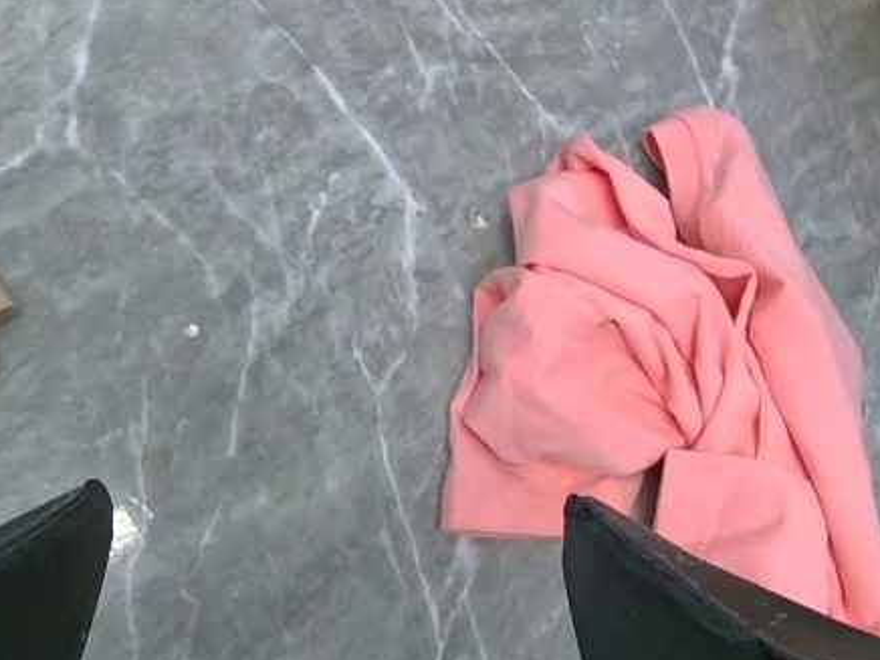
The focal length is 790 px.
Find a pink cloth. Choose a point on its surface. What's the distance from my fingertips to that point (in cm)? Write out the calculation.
Where the fingertips would meet: at (333, 511), depth ≈ 14.9 cm
Pink cloth: at (665, 332), depth ≈ 39.6 cm
Ahead = object depth − fingertip depth = 39.6 − 14.9 = 24.7 cm
Right of the fingertips ≈ 15.7 cm
Down from the fingertips ≈ -6.0 cm
Total distance = √(ahead² + right² + down²) = √(24.7² + 15.7² + (-6.0)²) = 29.9 cm
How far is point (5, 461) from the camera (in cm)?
36.3
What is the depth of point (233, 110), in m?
0.429
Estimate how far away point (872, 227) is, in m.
0.538
